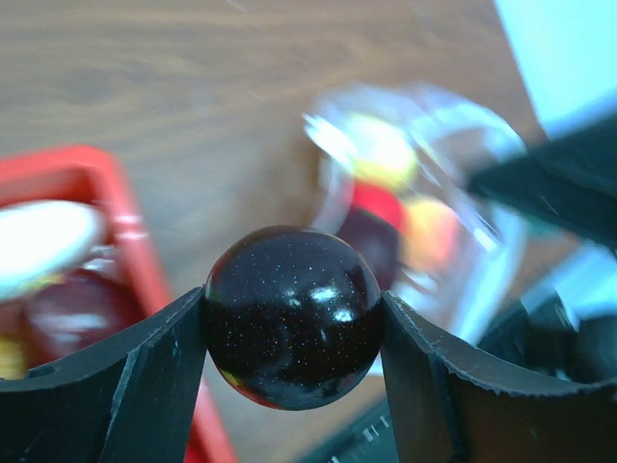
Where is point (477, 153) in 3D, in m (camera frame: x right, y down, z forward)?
(0.078, -0.039, 0.180)

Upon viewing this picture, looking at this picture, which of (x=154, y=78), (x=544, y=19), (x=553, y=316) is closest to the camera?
(x=154, y=78)

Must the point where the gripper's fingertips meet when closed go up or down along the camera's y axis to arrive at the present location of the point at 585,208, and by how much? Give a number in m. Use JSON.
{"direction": "up", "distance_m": 0.036}

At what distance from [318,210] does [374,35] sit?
243mm

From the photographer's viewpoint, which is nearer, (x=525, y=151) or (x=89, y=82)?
(x=525, y=151)

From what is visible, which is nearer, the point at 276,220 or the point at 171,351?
the point at 171,351

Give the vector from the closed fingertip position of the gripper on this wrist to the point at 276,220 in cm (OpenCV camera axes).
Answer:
(-2.9, -3.8, 21.8)

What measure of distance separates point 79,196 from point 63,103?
9.0cm

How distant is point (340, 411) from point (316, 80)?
347mm

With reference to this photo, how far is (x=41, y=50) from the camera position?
0.295 m

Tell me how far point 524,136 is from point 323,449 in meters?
0.523

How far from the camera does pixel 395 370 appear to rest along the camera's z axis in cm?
11.2

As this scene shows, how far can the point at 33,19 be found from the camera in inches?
11.65

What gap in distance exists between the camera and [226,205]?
0.346 metres

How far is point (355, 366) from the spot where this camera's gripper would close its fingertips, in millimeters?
40

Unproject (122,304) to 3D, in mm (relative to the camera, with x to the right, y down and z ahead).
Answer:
(-121, 44, 236)

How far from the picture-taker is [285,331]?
11.6cm

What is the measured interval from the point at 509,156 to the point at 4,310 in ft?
0.990

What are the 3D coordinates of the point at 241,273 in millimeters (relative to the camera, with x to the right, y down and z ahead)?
(-24, 13, 121)

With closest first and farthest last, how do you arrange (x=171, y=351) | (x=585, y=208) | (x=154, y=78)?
(x=171, y=351) → (x=585, y=208) → (x=154, y=78)

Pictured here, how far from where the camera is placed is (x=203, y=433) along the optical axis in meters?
0.239

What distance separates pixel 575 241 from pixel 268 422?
54.6 cm

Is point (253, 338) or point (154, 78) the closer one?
point (253, 338)

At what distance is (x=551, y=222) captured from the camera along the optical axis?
17.1cm

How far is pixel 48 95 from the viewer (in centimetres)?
29.3

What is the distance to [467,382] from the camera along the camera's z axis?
0.206ft

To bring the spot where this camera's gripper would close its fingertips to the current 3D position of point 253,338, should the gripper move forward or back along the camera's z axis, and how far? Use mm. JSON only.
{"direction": "back", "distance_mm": 33}
